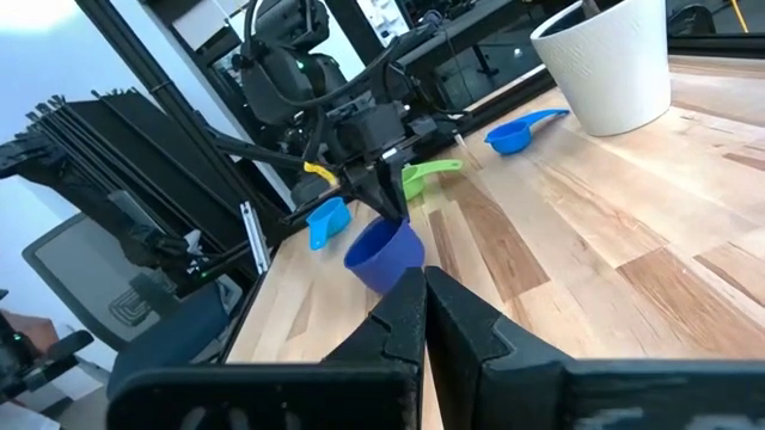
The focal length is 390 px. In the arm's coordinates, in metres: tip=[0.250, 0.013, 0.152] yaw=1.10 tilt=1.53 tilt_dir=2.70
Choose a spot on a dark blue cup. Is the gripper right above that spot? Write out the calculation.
Dark blue cup: pixel (386, 251)
Spot straight below the gripper: below the image
Error right in the image ≈ -0.077 m
Error up in the image ≈ 0.259 m
Image right, in the arm's axes = (cos(yaw), sin(yaw)) = (cos(1.10), sin(1.10)) = (0.454, 0.891)
Image up, in the arm's axes = (-sin(yaw), cos(yaw)) = (-0.891, 0.454)
Move = error right × image right + error up × image up = -0.077 × (0.454, 0.891) + 0.259 × (-0.891, 0.454) = (-0.266, 0.049) m
Target = tip + move = (0.250, 0.013) + (-0.266, 0.049) = (-0.016, 0.062) m
Distance to move = √((-0.266)² + 0.049²) = 0.270 m
Lined up (within 0.02 m)? 0.270 ≥ 0.02, so no
